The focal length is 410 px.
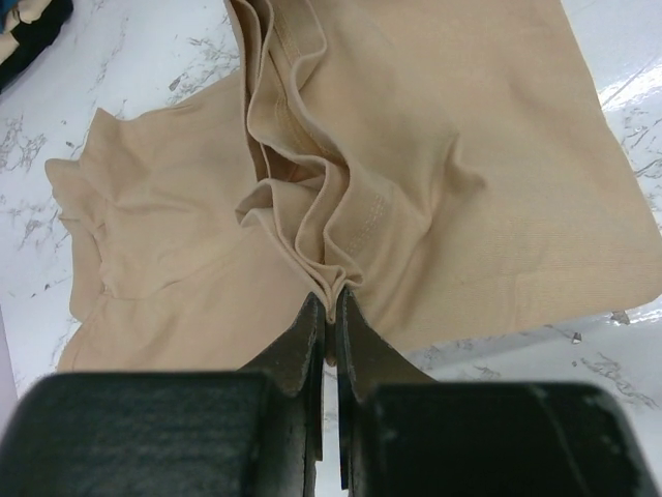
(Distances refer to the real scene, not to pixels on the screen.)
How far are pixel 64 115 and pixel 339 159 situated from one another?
1.228ft

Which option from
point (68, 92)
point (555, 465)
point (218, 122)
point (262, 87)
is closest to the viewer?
point (555, 465)

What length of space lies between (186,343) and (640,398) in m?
0.302

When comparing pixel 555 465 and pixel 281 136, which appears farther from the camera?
pixel 281 136

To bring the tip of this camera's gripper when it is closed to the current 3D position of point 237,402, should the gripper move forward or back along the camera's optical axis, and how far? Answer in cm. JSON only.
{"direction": "back", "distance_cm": 11.5}

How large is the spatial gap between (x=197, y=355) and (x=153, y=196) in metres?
0.133

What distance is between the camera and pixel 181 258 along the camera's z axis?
1.062 feet

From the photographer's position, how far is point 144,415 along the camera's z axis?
0.105 feet

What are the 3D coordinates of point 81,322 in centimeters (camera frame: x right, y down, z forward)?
(-23.5, 6.6, 36.8)

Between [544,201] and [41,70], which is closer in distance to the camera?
[544,201]

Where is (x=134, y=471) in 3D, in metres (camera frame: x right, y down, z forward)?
(-0.015, 0.016, 0.030)

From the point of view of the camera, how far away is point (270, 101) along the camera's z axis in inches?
7.68

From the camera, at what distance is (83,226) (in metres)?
0.376

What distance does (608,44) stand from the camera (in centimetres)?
22.1

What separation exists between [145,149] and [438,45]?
0.252 m

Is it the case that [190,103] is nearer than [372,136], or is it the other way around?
[372,136]

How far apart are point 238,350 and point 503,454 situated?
0.296 meters

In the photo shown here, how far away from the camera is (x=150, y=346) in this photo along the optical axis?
326 mm

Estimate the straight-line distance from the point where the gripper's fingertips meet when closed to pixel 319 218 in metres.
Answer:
0.033

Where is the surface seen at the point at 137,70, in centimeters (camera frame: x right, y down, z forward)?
(-18.4, -16.5, 37.0)

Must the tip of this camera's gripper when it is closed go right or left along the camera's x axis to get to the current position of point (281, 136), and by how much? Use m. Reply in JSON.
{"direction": "left", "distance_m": 0.025}

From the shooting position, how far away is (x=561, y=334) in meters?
0.229

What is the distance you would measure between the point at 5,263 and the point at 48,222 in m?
0.088

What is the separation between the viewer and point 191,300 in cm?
31.8

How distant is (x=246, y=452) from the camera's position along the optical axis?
0.112 ft

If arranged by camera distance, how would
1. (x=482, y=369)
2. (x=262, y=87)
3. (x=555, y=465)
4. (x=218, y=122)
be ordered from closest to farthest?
(x=555, y=465) < (x=262, y=87) < (x=482, y=369) < (x=218, y=122)

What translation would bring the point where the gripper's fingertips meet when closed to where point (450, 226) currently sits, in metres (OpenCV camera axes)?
(0.060, -0.031, 0.061)
